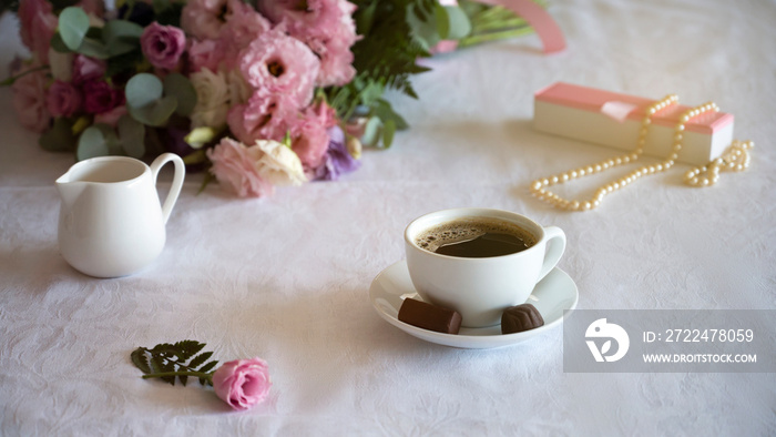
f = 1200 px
In reality, the chocolate candy at [429, 316] is 16 millimeters wide.
The longest measurement of the white saucer at [485, 337] is around 142 millimeters.
The physical width of the white coffee cup at [481, 273] comes out to 100 millimeters.
Of the pearl necklace at [691, 179] and the white ceramic creamer jug at [114, 213], the one with the larger depth is the pearl necklace.
Side to side, the width of the white ceramic creamer jug at [114, 213] is about 94 millimeters.
